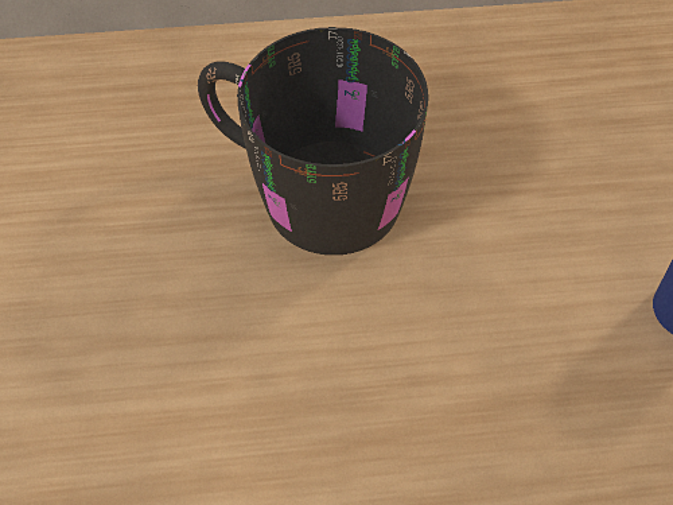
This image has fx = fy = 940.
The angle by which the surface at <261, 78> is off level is 88°.
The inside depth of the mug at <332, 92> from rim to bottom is 8.3cm.
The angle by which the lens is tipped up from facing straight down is 34°.
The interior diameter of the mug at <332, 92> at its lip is 9.5cm.
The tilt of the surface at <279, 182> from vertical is 3°.
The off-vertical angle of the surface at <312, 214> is 6°.
